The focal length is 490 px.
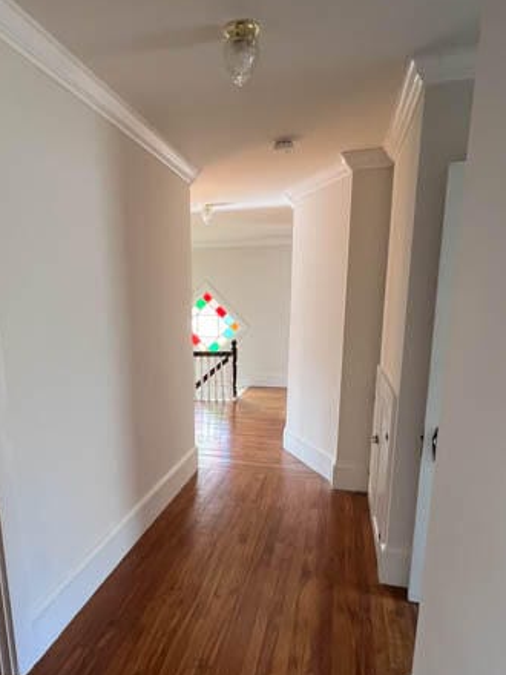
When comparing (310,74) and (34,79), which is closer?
(34,79)

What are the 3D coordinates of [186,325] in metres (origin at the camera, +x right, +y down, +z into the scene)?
(-0.54, -0.05, 3.81)

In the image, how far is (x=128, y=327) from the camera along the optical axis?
275 centimetres

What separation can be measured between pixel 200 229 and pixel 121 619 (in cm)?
622

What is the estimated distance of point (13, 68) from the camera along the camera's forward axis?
5.93 ft

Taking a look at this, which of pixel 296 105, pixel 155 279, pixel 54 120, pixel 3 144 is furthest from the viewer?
pixel 155 279

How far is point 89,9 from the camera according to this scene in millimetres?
1765

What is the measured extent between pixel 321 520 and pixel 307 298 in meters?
2.02

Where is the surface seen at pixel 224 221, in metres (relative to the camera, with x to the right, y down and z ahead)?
(-0.42, -1.37, 6.51)

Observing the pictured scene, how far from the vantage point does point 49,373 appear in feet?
6.34

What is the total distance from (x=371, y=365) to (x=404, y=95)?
1708mm

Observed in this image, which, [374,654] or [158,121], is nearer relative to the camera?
[374,654]

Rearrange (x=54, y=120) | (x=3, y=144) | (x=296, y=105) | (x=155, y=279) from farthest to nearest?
(x=155, y=279)
(x=296, y=105)
(x=54, y=120)
(x=3, y=144)

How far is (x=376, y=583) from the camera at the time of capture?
96.8 inches

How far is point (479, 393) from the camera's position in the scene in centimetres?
114

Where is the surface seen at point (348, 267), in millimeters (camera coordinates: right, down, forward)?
(633, -436, 3682)

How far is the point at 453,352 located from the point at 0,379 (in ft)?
4.67

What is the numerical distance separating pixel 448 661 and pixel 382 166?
121 inches

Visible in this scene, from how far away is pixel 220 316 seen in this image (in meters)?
8.63

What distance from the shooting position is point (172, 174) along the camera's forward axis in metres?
3.46

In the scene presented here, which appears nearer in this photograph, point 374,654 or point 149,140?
point 374,654

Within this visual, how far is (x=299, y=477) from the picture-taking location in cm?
397

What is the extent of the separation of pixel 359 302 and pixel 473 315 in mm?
2444
